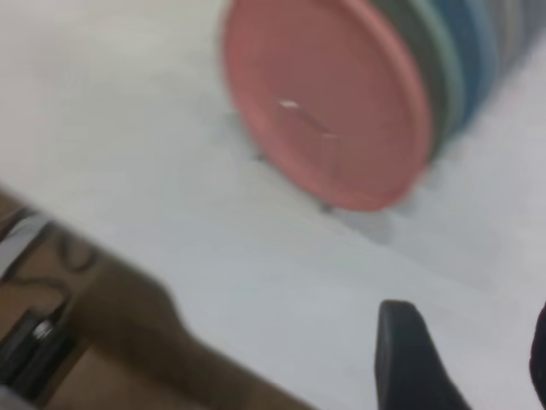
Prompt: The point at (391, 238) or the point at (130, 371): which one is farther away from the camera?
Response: The point at (130, 371)

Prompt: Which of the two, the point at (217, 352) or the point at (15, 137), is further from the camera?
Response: The point at (15, 137)

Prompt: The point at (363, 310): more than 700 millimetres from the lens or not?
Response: No

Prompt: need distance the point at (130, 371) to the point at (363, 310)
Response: 994 millimetres

